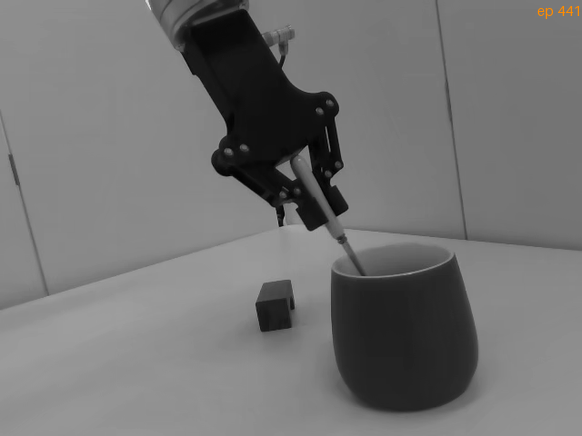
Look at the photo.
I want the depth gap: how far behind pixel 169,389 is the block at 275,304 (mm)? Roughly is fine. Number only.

92

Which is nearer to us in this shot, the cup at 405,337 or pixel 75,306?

cup at 405,337

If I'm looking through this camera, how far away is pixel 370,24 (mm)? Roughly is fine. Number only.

764

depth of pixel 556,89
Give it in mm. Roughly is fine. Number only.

580

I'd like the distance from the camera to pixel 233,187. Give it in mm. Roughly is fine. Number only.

1030

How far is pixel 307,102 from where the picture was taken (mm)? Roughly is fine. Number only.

369

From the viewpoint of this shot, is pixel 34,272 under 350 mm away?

no

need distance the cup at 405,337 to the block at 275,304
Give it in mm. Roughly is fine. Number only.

217

